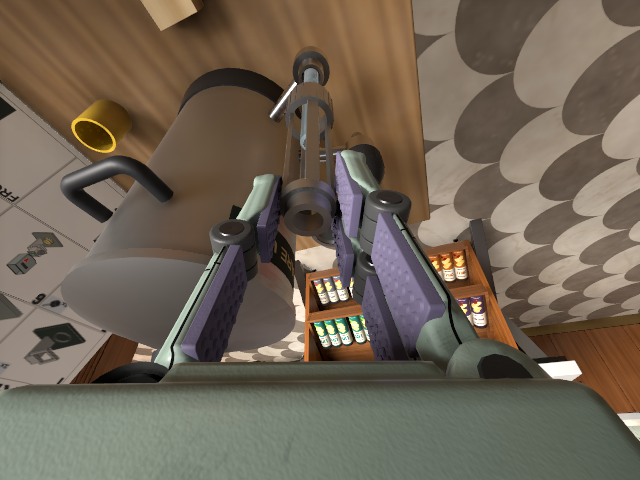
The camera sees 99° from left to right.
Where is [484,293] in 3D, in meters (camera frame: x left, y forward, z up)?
(-0.858, 1.438, -0.279)

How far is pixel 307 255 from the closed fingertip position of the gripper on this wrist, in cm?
178.2

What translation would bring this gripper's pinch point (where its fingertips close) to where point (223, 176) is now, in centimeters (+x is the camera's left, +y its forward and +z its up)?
(6.2, 6.4, 3.0)

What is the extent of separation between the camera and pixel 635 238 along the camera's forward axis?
1802 mm

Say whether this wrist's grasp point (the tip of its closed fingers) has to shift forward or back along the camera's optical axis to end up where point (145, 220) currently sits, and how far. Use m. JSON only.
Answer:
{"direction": "forward", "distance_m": 0.031}

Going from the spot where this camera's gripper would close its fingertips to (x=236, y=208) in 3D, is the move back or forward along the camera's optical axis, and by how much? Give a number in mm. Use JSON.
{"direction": "forward", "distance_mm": 52}

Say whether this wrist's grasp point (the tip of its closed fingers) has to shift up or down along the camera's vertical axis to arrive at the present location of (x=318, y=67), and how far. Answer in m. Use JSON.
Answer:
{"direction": "up", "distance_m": 0.126}

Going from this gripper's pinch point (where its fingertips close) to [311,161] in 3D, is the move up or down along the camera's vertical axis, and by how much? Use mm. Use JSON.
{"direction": "up", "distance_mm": 23}

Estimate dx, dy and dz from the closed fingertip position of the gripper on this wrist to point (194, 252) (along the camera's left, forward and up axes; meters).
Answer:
(0.063, 0.021, -0.022)

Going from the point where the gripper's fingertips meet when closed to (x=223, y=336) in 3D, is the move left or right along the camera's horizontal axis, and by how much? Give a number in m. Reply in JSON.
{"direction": "left", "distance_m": 0.020}

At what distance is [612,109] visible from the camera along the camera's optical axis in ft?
3.744

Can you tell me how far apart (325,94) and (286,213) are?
107 mm

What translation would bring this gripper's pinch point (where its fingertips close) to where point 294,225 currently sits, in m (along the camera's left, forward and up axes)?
(0.006, 0.000, -0.008)

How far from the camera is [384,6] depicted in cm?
25.6

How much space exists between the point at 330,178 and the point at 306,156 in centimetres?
1.7

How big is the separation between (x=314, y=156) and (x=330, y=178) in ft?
0.048

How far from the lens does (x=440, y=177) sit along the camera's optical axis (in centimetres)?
140.1

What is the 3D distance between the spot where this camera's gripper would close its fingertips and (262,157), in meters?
0.120

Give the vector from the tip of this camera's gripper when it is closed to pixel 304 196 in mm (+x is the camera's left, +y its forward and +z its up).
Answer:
(1, -9, 4)

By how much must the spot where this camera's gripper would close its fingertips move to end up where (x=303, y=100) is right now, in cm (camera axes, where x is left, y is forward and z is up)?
(0.5, 4.5, 7.4)
